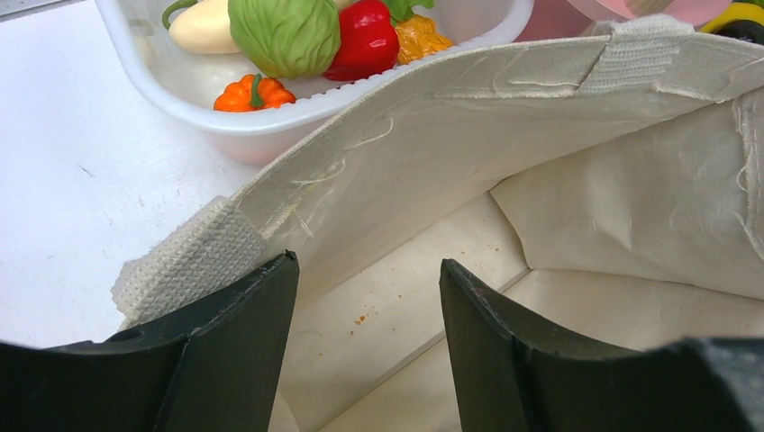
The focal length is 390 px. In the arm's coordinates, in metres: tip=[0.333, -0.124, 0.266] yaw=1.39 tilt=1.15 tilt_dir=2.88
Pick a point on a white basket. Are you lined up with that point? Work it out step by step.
White basket: pixel (152, 60)
Going straight down, the gripper lands at: (333, 301)
Error right in the picture ≈ -0.153 m
Error up in the picture ≈ 0.173 m
Picture right, in the arm's axes = (cos(yaw), sin(yaw)) = (cos(1.39), sin(1.39)) = (0.180, 0.984)
Picture up, in the arm's axes = (-sin(yaw), cos(yaw)) = (-0.984, 0.180)
Move = error right · picture right + error up · picture up = -0.153 · (0.180, 0.984) + 0.173 · (-0.984, 0.180) = (-0.198, -0.119) m
Target = tip + move = (0.333, -0.124) + (-0.198, -0.119) = (0.135, -0.243) m
Distance to move = √((-0.198)² + (-0.119)²) = 0.231 m
Lined up (within 0.02 m)? 0.231 ≥ 0.02, so no
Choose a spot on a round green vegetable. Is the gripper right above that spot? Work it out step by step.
Round green vegetable: pixel (285, 31)
Going straight down, the gripper lands at: (333, 301)
Error right in the picture ≈ -0.055 m
Error up in the picture ≈ 0.213 m
Picture right, in the arm's axes = (cos(yaw), sin(yaw)) = (cos(1.39), sin(1.39)) = (0.180, 0.984)
Picture up, in the arm's axes = (-sin(yaw), cos(yaw)) = (-0.984, 0.180)
Move = error right · picture right + error up · picture up = -0.055 · (0.180, 0.984) + 0.213 · (-0.984, 0.180) = (-0.219, -0.016) m
Target = tip + move = (0.333, -0.124) + (-0.219, -0.016) = (0.114, -0.140) m
Distance to move = √((-0.219)² + (-0.016)²) = 0.220 m
Lined up (within 0.02 m)? 0.220 ≥ 0.02, so no
